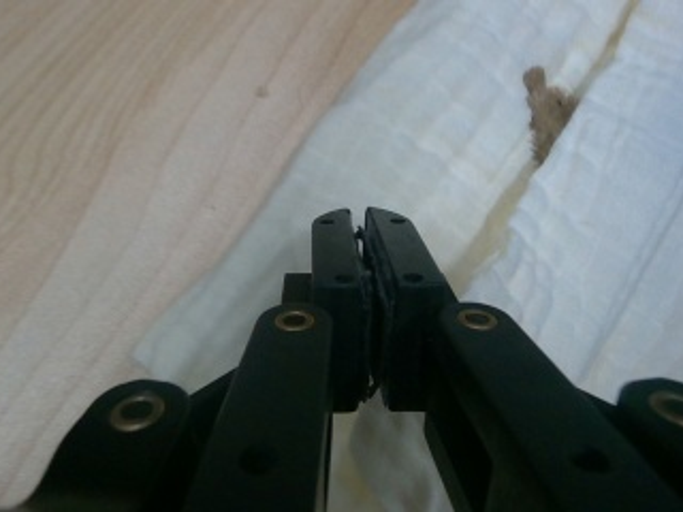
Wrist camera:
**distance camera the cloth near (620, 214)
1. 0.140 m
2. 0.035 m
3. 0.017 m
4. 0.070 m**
1. 0.140 m

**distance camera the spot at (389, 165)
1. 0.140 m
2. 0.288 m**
1. 0.140 m

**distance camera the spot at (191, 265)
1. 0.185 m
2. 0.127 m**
2. 0.127 m

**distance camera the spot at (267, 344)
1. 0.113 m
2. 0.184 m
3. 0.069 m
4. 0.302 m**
3. 0.069 m

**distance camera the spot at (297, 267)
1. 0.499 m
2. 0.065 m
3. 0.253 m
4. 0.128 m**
4. 0.128 m

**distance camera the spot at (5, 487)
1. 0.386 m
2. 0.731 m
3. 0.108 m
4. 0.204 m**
3. 0.108 m

